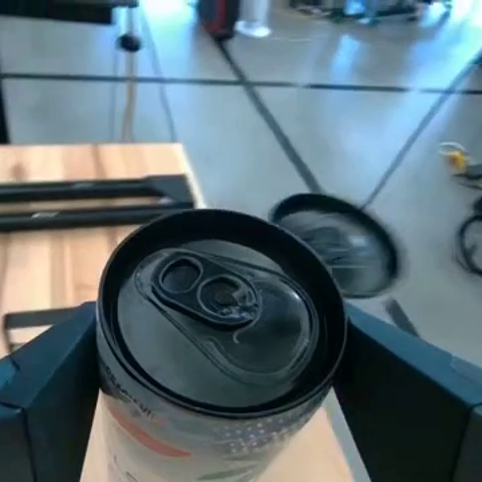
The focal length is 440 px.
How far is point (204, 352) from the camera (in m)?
0.09
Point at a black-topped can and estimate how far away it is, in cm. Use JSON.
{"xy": [220, 340], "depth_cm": 9.2}
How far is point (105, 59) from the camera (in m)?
2.80
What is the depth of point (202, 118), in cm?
248.9
